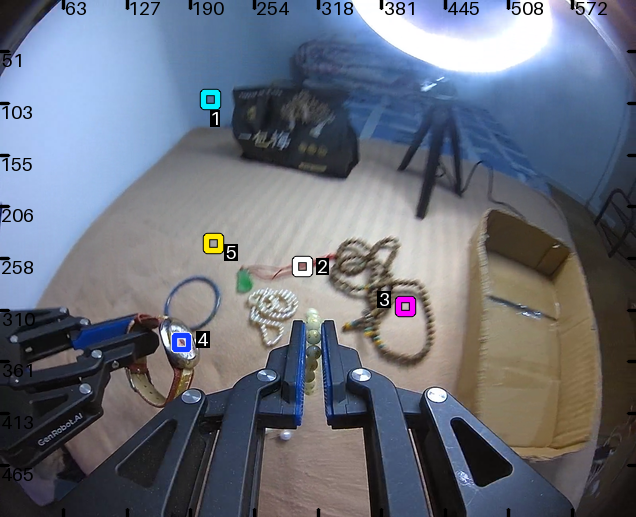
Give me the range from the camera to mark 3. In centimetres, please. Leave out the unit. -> 23.3
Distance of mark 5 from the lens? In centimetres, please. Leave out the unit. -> 30.1
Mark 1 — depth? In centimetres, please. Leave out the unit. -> 57.0
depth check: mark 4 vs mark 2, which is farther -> mark 2
